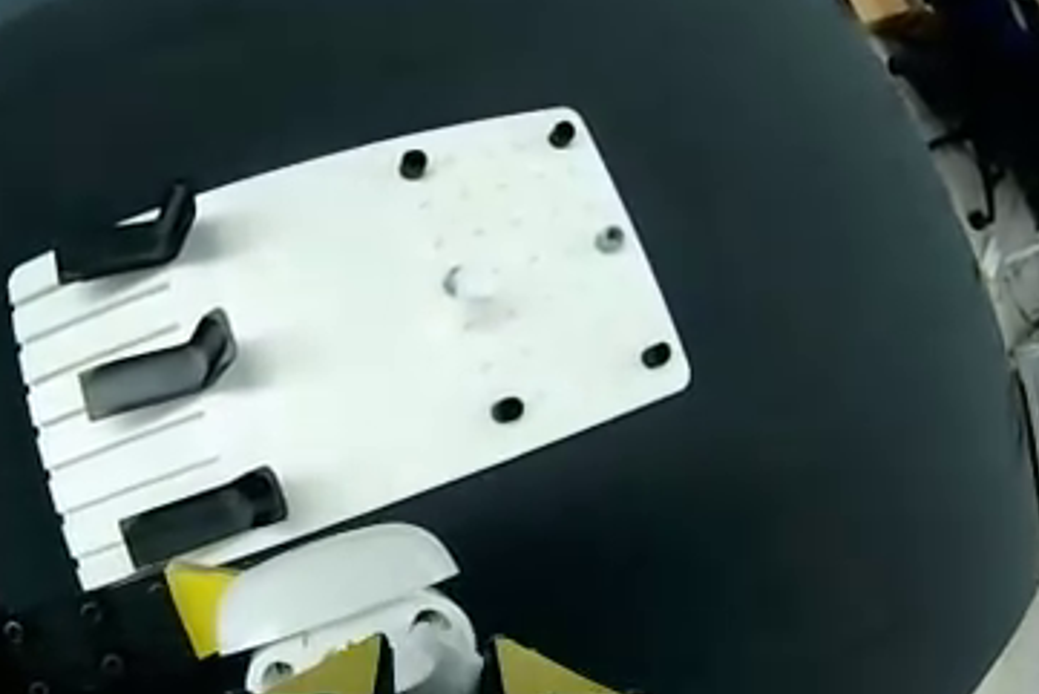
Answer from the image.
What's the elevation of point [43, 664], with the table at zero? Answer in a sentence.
Its height is 13.9 centimetres.
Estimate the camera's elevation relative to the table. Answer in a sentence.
The camera is at 26.1 centimetres.
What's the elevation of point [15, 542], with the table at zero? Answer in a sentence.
Its height is 0.0 centimetres.
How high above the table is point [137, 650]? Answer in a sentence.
Its height is 13.8 centimetres.
